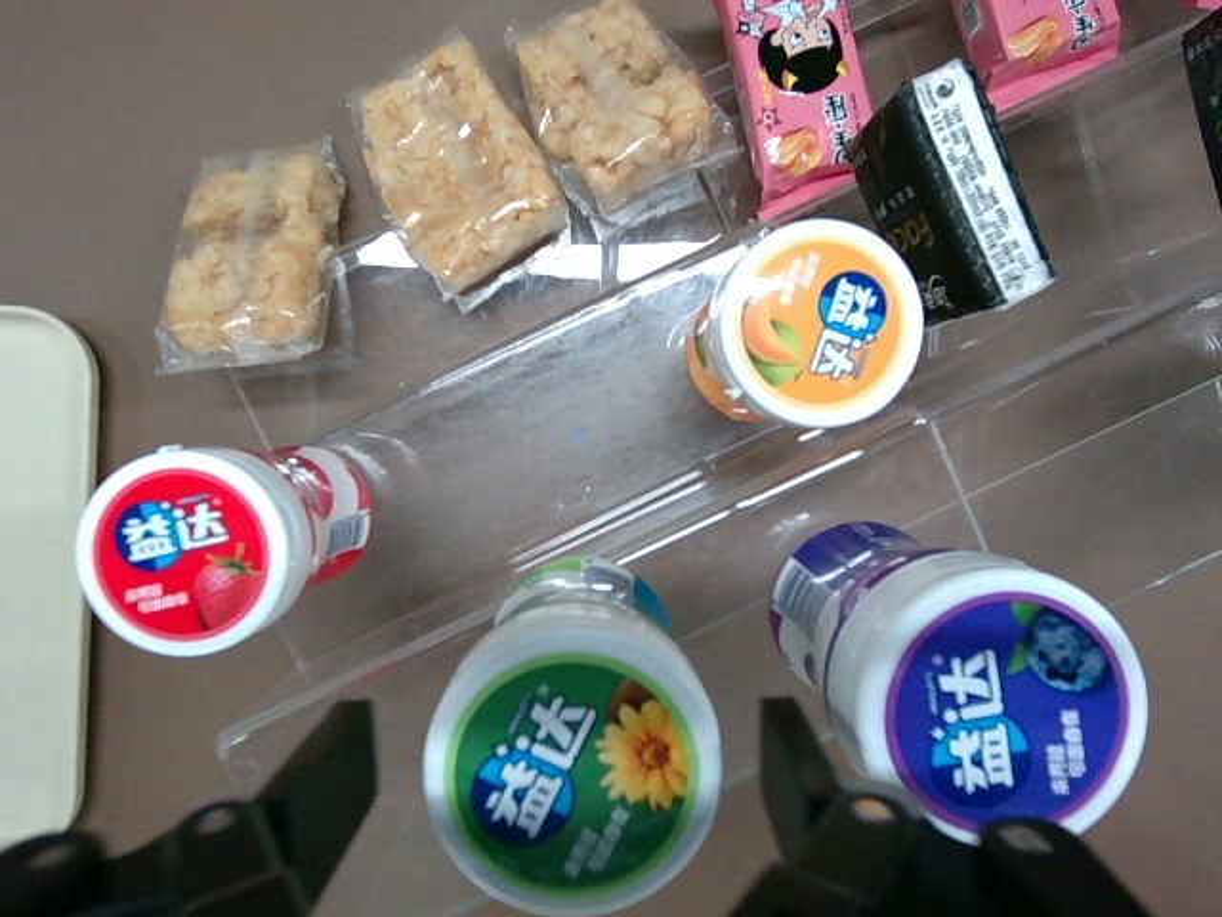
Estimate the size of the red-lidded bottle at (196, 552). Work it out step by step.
True span ≈ 8.7 cm
Opposite edges: (75, 552), (361, 552)
Span in the image = 361 - 75 = 286 px
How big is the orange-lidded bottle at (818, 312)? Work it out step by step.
True span ≈ 5.5 cm
Opposite edges: (771, 419), (858, 226)
Span in the image = √((858 - 771)² + (419 - 226)²) = 212 px
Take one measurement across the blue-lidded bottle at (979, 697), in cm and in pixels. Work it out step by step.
True span ≈ 8.6 cm
Opposite edges: (777, 644), (1144, 740)
Span in the image = √((1144 - 777)² + (740 - 644)²) = 379 px
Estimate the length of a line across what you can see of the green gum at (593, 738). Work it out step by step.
True span ≈ 5.5 cm
Opposite edges: (446, 849), (692, 665)
Span in the image = √((692 - 446)² + (849 - 665)²) = 307 px
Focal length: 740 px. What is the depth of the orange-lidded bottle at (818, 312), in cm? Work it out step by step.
Distance = focal length · true span / span in the image = 740 · 5.5 / 212 = 19.2 cm
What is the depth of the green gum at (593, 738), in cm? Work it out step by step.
Distance = focal length · true span / span in the image = 740 · 5.5 / 307 = 13.3 cm
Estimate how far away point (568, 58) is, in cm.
32.2
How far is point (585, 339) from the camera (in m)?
0.36
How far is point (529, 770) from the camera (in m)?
0.13
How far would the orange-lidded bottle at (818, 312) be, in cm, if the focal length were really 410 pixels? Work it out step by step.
Distance = focal length · true span / span in the image = 410 · 5.5 / 212 = 10.6 cm
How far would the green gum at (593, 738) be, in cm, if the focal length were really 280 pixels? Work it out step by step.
Distance = focal length · true span / span in the image = 280 · 5.5 / 307 = 5.0 cm
